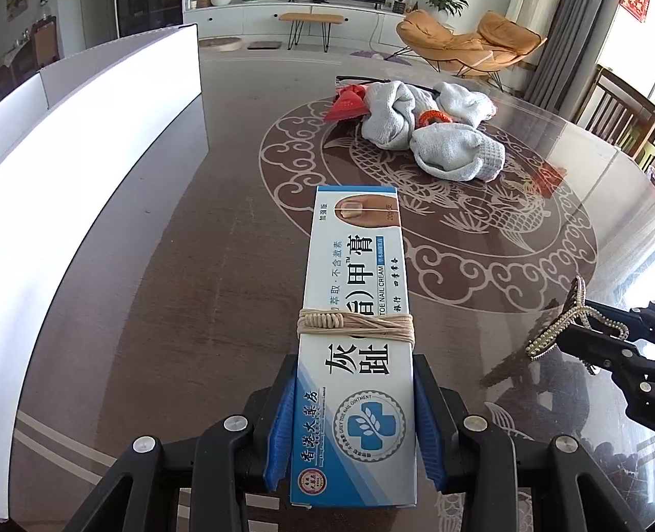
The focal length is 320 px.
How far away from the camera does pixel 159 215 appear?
0.210m

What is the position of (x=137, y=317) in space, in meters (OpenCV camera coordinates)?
(-0.115, 0.029, 0.160)

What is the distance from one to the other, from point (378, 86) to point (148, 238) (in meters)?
0.257

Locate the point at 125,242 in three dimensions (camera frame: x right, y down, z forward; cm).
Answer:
(-14.8, -1.9, 19.2)

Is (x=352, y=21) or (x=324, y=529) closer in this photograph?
(x=324, y=529)

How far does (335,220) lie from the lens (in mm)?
134

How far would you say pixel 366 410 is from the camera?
8.9cm

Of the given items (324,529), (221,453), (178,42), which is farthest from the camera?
(178,42)

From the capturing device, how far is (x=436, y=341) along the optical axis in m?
0.168

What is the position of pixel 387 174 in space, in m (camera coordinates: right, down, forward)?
(0.051, -0.080, 0.259)

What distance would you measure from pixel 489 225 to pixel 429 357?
13.7cm

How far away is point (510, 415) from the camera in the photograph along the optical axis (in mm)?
140

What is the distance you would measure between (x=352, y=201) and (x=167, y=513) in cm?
13.7

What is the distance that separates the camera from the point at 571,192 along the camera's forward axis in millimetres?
292

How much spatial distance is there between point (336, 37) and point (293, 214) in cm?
264.1

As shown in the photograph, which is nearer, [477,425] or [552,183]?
[477,425]

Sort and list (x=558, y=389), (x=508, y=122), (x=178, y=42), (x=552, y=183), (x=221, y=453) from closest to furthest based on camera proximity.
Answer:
(x=221, y=453) < (x=558, y=389) < (x=178, y=42) < (x=552, y=183) < (x=508, y=122)

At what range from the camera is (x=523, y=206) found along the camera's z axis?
0.841 feet

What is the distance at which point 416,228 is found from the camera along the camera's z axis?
0.222 metres

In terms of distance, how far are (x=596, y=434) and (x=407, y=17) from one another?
219.3 centimetres

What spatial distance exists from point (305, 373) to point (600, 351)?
0.536ft

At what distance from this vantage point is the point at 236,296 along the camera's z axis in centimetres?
17.6
